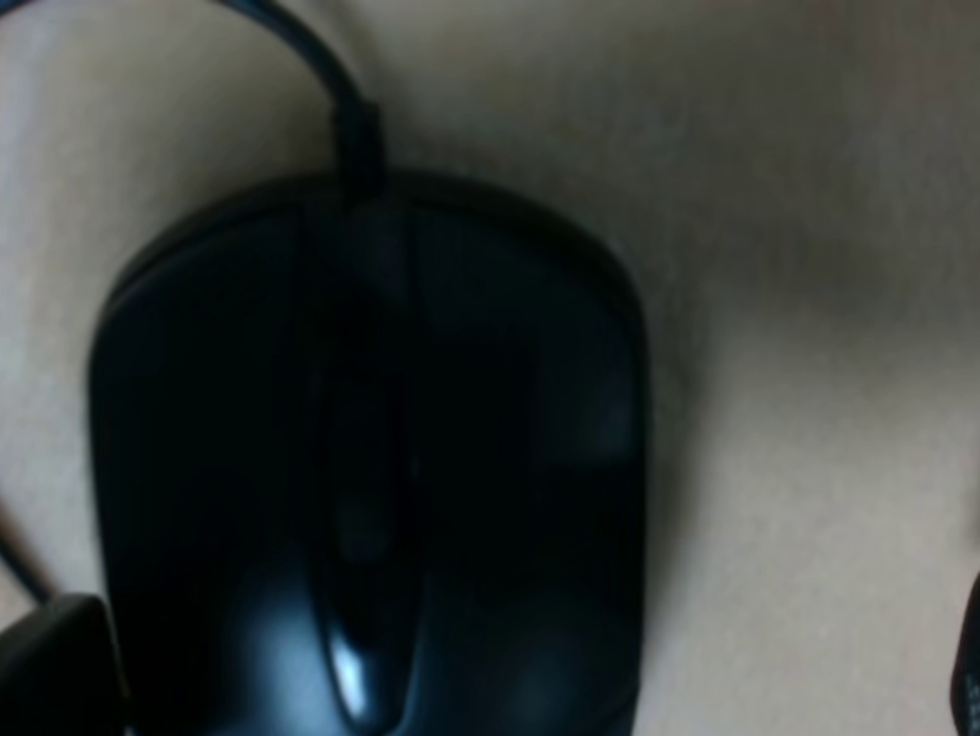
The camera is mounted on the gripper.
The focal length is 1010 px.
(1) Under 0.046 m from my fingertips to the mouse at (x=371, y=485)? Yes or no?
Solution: yes
